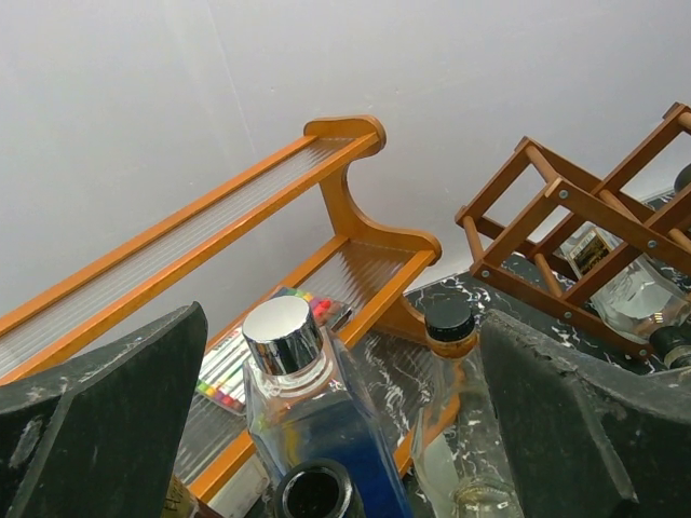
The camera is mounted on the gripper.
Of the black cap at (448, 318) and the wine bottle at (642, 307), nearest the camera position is the black cap.
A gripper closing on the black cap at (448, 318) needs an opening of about 27 millimetres.
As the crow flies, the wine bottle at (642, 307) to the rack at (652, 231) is 82 millimetres.
